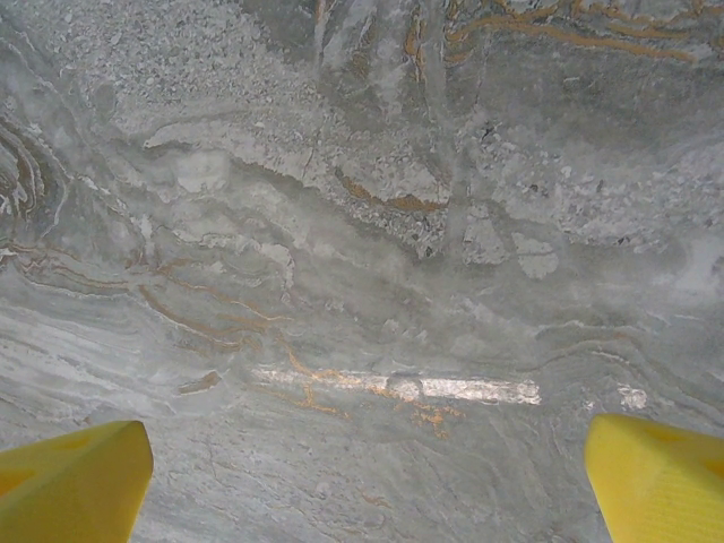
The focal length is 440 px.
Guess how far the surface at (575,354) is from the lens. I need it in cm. 14.5 cm.
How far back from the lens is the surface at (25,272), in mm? 209 mm.
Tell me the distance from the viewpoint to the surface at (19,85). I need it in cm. 18.3 cm.
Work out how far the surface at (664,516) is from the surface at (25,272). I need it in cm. 25.5 cm.
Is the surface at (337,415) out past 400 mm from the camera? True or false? False.
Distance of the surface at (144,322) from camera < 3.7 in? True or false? False.
